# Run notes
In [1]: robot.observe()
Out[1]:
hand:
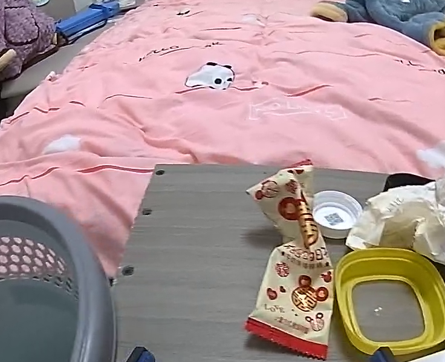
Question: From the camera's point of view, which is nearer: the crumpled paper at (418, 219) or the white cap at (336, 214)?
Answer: crumpled paper

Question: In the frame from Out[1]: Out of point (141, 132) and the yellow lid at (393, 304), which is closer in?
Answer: yellow lid at (393, 304)

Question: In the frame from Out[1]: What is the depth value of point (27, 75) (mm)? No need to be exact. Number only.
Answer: 1145

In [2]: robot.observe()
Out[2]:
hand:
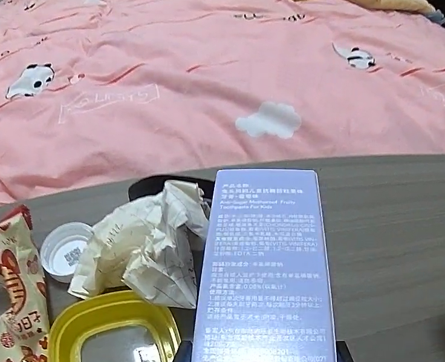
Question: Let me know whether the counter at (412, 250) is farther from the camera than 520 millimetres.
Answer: No

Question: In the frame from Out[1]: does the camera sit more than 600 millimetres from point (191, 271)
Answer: No

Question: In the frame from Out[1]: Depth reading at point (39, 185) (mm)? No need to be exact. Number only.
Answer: 493

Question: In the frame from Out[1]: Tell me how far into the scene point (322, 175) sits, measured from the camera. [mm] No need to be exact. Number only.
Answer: 306

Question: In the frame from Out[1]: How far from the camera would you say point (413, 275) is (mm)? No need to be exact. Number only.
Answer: 212

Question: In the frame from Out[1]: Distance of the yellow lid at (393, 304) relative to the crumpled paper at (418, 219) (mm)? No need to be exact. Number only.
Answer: 57

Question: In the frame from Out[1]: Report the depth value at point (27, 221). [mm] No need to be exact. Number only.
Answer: 265

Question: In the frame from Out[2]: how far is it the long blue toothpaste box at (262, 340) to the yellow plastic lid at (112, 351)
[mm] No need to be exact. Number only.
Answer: 117

